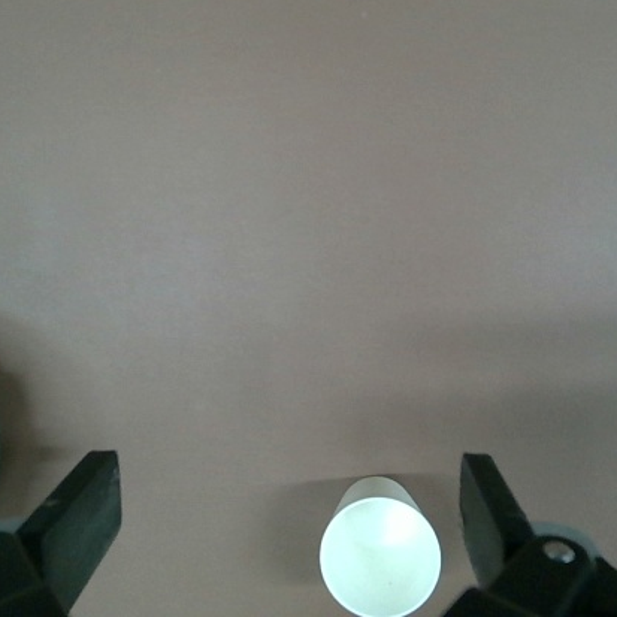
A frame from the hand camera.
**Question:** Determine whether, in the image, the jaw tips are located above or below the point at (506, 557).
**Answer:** above

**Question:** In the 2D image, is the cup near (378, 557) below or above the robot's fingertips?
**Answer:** below

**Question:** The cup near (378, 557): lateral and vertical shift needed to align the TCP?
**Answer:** right 4.5cm, down 14.9cm

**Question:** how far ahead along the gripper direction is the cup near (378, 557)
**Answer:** 20.2cm

